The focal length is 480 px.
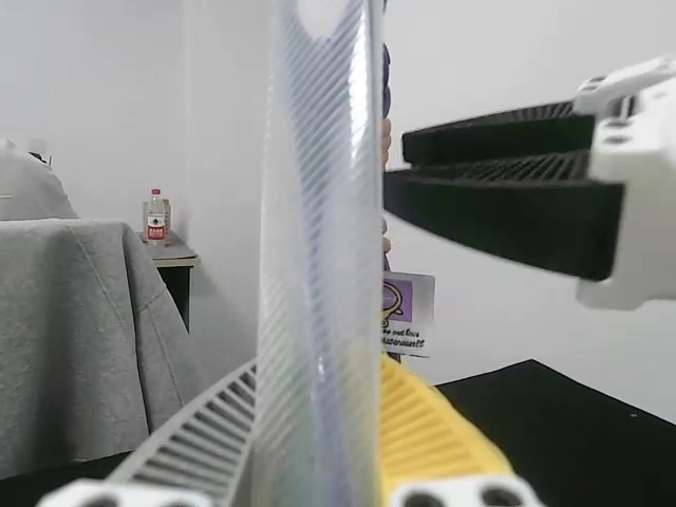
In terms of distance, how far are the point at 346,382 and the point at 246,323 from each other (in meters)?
1.876

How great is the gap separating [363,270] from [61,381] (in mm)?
541

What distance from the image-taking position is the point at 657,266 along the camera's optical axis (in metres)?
0.116

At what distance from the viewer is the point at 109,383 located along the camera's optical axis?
22.58 inches

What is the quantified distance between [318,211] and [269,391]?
0.159ft

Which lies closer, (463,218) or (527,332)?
(463,218)

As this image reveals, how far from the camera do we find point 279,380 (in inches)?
4.87

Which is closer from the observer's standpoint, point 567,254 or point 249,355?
point 567,254

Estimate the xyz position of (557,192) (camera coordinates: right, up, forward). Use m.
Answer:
(0.060, 0.015, 0.126)

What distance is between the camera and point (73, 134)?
194.9cm

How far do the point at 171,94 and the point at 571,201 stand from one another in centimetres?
207.9

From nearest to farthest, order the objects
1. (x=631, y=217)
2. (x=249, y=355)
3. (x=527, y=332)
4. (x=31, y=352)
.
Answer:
1. (x=631, y=217)
2. (x=31, y=352)
3. (x=527, y=332)
4. (x=249, y=355)

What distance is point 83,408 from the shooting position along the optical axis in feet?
1.822

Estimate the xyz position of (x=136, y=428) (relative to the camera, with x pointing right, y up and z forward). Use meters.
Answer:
(-0.233, -0.220, 0.590)

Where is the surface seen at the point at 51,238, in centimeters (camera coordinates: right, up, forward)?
(-31.2, 1.2, 54.6)

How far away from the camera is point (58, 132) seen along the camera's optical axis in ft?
6.360

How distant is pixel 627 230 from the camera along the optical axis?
117mm

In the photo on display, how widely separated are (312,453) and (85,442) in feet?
1.797

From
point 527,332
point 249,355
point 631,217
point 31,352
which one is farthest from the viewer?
point 249,355

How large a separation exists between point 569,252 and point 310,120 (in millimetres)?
79

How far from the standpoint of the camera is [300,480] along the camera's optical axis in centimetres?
11.7

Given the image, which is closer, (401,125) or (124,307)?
(124,307)

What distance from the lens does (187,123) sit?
1.993 metres
